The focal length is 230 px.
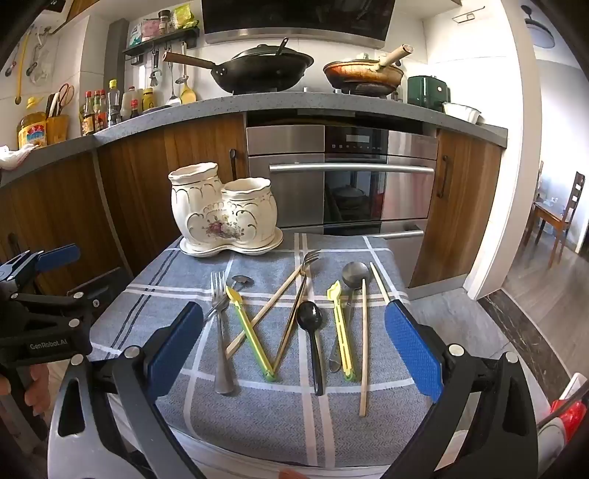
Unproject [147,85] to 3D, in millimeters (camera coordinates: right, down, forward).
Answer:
(-726, -788, 760)

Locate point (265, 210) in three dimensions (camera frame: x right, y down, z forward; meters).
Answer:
(-0.040, -0.048, 0.340)

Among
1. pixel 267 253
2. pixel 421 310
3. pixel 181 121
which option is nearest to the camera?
pixel 267 253

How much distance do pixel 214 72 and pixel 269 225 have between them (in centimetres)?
64.7

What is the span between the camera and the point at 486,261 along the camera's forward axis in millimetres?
787

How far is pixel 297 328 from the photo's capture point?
248mm

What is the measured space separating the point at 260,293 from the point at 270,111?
1.716 feet

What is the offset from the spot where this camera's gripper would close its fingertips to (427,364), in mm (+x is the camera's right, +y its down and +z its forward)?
(49, 9, -66)

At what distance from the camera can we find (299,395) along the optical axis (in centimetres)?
17.3

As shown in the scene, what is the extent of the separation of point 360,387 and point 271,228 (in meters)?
0.264

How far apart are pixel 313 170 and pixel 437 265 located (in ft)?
2.288

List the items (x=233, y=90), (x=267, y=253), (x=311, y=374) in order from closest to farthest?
(x=311, y=374) < (x=267, y=253) < (x=233, y=90)

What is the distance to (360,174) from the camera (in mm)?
604

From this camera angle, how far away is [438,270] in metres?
0.842

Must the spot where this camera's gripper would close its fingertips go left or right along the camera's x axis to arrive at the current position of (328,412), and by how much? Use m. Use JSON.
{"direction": "right", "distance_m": 0.031}

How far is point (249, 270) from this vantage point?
1.151ft

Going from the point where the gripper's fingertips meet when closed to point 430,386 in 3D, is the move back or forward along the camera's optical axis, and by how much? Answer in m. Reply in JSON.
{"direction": "back", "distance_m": 0.072}

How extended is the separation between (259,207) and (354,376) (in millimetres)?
257

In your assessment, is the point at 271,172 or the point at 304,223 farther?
the point at 304,223

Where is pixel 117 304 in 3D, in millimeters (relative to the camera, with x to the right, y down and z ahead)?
(-271, 98, 266)

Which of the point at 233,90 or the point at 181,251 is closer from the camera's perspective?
the point at 181,251

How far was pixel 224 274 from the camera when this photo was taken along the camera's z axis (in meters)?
0.340

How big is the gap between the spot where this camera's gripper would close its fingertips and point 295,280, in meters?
0.198

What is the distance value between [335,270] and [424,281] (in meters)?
0.741

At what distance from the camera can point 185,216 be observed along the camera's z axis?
1.057ft

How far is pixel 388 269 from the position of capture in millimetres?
335

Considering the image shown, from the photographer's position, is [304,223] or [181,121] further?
[304,223]
